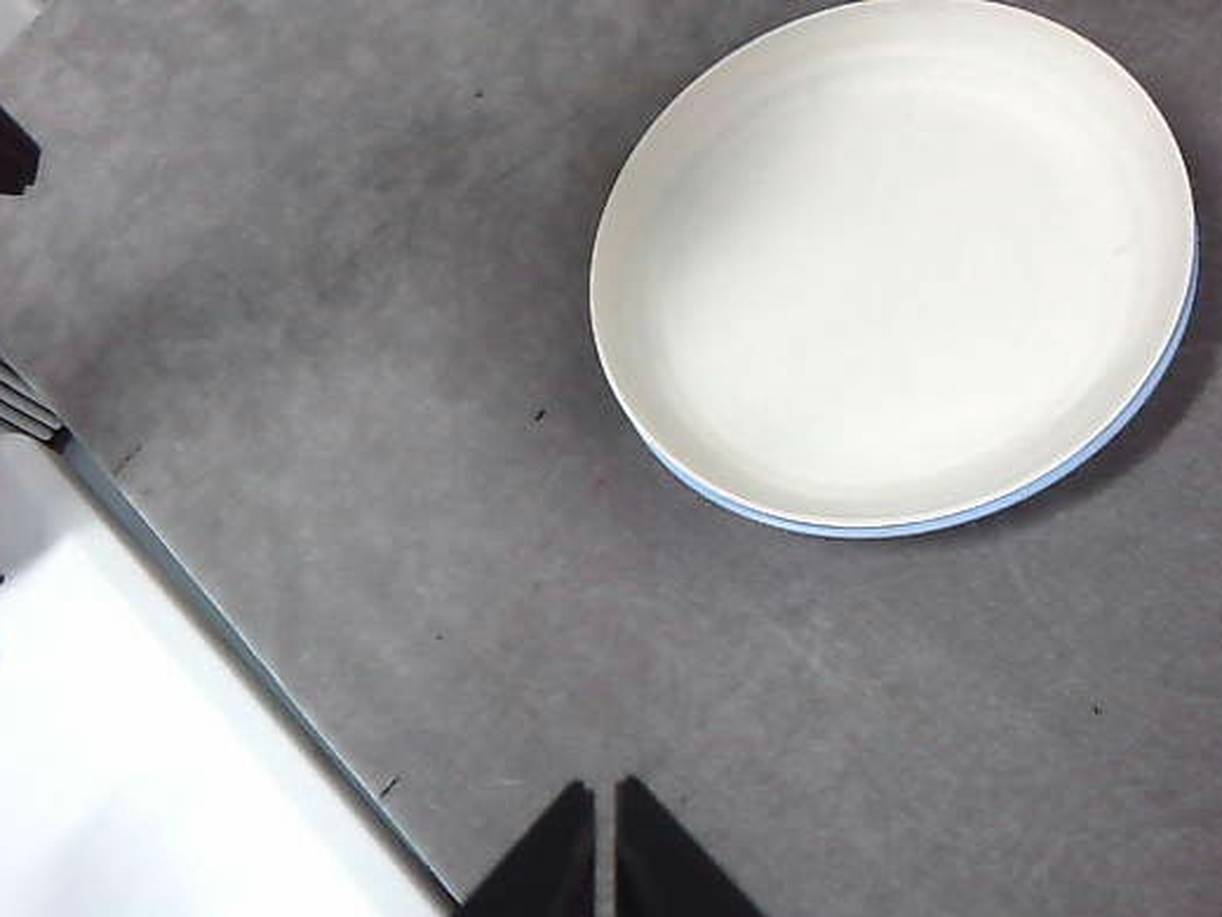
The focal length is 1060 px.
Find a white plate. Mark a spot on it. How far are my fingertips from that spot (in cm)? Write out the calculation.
Where the fingertips would meet: at (607, 815), depth ≈ 12.3 cm
White plate: at (896, 252), depth ≈ 39.4 cm
Ahead = object depth - fingertip depth = 39.4 - 12.3 = 27.1 cm
Right of the fingertips ≈ 10.9 cm
Down from the fingertips ≈ -14.4 cm
Distance = √(ahead² + right² + down²) = √(27.1² + 10.9² + (-14.4)²) = 32.6 cm
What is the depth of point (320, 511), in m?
0.452
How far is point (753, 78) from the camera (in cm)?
42.4
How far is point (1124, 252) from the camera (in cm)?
35.6
